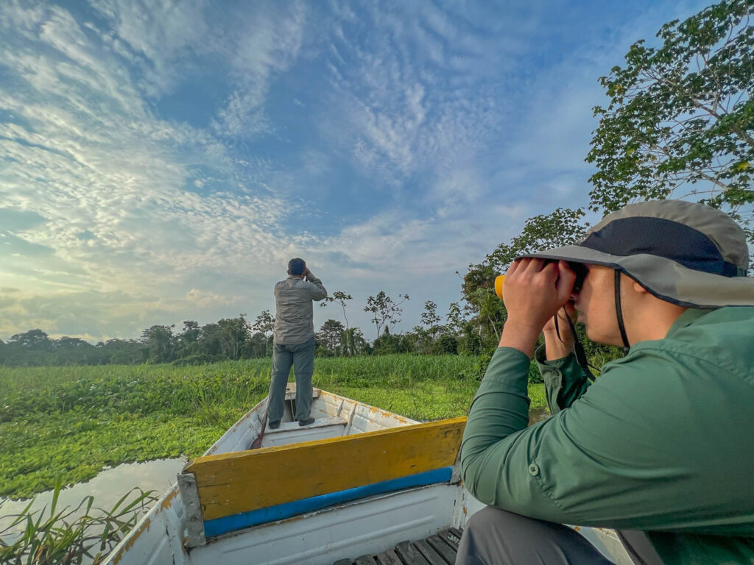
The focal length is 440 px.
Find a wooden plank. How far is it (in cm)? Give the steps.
Location: (320, 467)
Edges: (198, 488), (459, 440)
Span in the image = √((459 - 198)² + (488 - 440)²) = 265 px
True span ≈ 85.3 cm
Depth = focal length · true span / span in the image = 440 · 85.3 / 265 = 141.6 cm
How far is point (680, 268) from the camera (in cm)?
74.4
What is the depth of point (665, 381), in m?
0.62
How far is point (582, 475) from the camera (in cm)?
65.4
